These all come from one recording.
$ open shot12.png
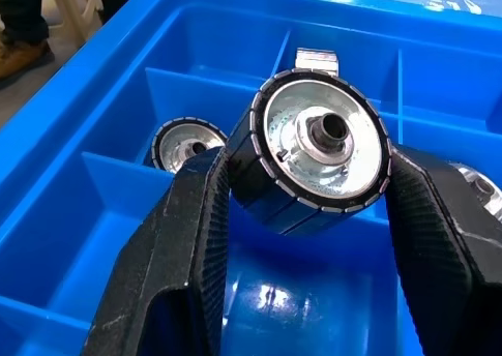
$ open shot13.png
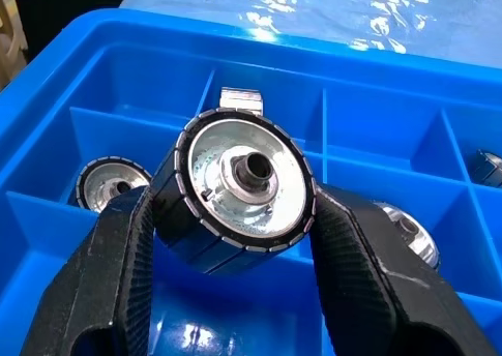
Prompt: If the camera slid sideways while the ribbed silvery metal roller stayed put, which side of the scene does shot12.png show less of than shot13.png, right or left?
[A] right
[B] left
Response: [A]

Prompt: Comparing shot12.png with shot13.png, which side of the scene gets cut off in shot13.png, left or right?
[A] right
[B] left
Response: [B]

